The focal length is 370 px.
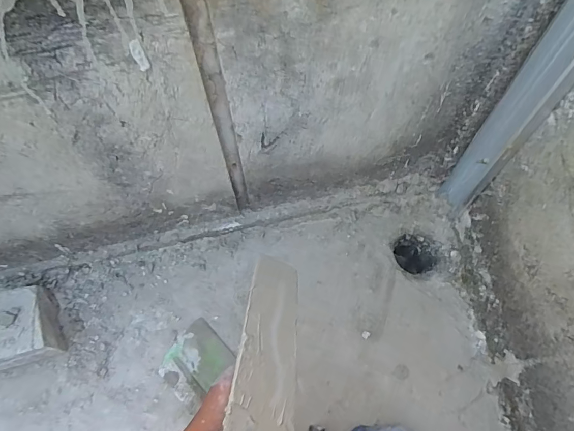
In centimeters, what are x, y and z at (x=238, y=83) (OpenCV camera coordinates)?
(-7.0, -18.7, 55.4)

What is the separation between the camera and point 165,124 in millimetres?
593

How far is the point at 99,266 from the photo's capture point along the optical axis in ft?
2.89

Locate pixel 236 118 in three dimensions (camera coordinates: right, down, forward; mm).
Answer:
(-81, -153, 618)

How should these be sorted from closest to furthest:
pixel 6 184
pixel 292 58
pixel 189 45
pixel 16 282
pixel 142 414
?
1. pixel 189 45
2. pixel 292 58
3. pixel 6 184
4. pixel 142 414
5. pixel 16 282

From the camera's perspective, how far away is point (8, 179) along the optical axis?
61.9 cm

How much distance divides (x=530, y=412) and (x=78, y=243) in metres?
1.00

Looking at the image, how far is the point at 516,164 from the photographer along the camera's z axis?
68.7 cm

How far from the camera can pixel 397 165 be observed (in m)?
0.85

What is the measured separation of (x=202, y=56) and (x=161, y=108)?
9.8 cm

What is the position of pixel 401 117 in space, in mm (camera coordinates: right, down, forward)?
(215, -180, 708)

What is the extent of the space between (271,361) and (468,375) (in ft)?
1.64

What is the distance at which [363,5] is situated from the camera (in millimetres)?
494

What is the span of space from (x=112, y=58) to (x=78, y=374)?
0.66 meters

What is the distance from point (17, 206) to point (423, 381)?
0.85m

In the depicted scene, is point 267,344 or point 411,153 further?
point 411,153

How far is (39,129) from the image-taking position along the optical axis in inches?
21.38

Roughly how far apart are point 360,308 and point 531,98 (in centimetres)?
51.6

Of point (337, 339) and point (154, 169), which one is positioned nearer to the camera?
point (154, 169)

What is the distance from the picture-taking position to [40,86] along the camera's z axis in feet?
1.59

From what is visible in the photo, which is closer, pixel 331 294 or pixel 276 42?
pixel 276 42

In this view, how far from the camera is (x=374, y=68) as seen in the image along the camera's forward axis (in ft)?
1.94

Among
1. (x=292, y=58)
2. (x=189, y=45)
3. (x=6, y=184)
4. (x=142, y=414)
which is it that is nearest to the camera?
(x=189, y=45)
